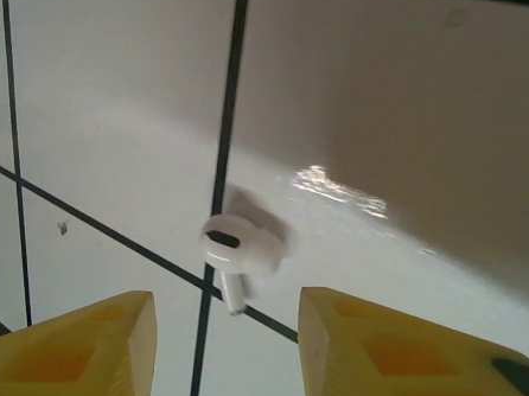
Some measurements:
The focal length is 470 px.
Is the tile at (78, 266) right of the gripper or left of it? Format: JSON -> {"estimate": "left"}
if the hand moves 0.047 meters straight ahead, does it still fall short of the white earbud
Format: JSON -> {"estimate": false}
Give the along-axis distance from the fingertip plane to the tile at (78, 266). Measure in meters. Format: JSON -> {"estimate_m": 0.079}
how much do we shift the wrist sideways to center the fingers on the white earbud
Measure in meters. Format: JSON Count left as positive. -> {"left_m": -0.003}
